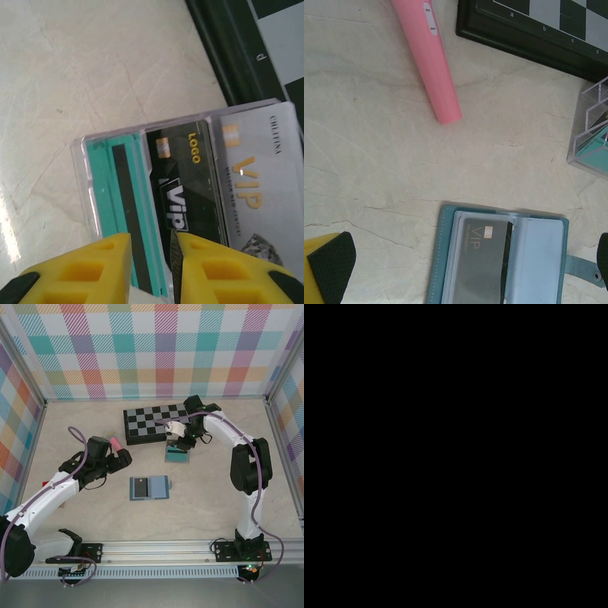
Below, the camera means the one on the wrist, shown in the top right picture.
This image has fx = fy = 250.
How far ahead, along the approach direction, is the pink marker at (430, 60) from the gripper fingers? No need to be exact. 15 cm
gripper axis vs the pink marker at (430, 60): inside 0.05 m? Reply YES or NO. NO
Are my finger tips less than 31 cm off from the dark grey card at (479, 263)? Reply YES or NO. YES
